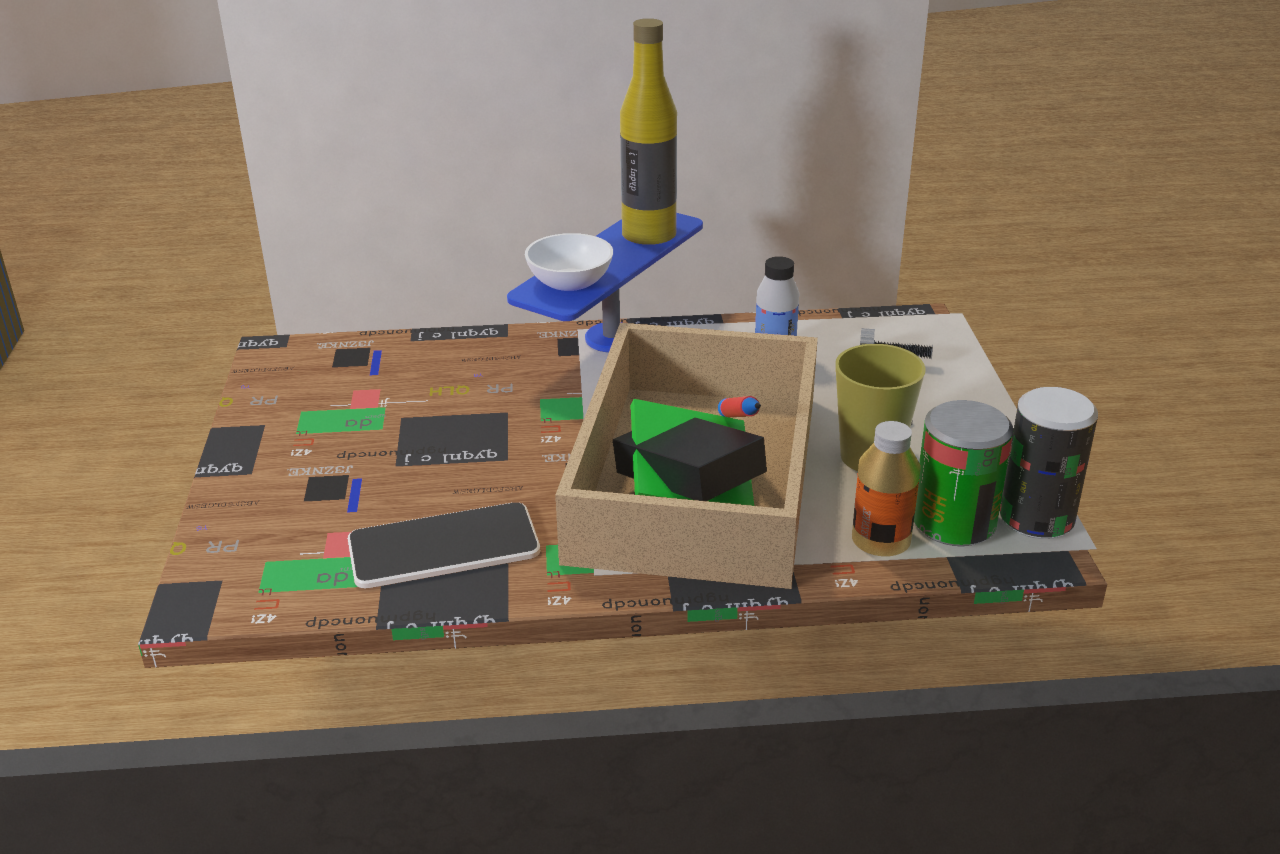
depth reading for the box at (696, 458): 3.8 ft
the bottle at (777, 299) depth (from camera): 4.6 ft
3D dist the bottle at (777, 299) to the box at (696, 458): 1.0 ft
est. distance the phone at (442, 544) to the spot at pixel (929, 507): 1.4 ft
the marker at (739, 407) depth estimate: 3.9 ft
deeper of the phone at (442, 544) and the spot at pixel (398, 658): the spot at pixel (398, 658)
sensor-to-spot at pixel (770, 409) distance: 4.5 ft
